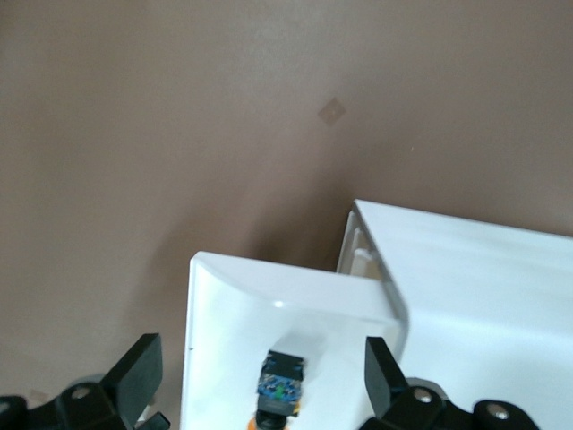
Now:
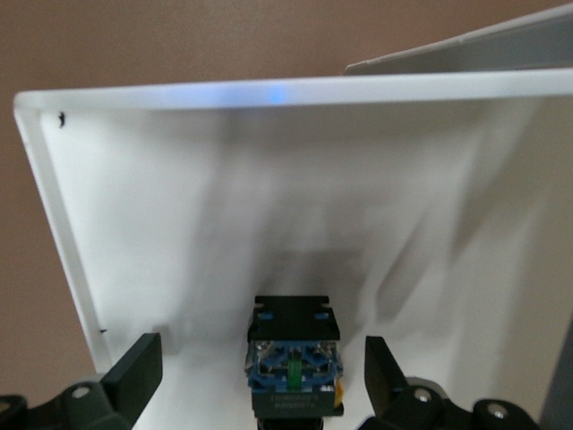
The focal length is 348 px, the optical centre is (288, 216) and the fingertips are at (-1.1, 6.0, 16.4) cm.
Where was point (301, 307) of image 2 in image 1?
[289, 361]
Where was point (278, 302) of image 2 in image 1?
[279, 356]
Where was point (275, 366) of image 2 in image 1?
[271, 386]
